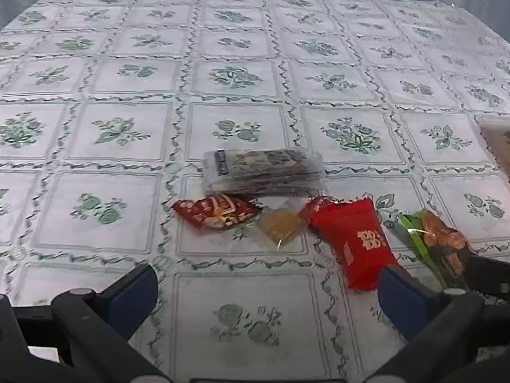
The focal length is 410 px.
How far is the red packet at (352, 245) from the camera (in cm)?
26.8
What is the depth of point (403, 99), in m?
0.408
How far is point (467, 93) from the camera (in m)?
0.438
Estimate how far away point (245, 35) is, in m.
0.485
